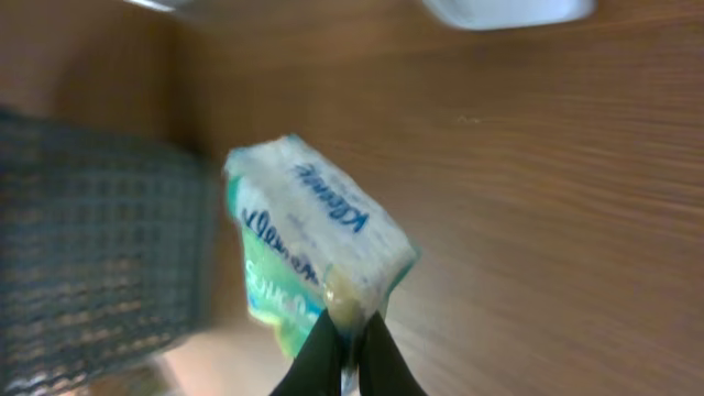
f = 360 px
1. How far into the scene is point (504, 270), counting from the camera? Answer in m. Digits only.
0.244
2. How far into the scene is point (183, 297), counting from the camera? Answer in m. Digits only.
0.600
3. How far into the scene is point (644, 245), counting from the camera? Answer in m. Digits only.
0.189
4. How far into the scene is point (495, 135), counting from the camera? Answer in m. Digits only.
0.249
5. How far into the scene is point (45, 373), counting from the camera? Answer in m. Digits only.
0.473
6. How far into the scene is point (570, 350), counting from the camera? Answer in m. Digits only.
0.214
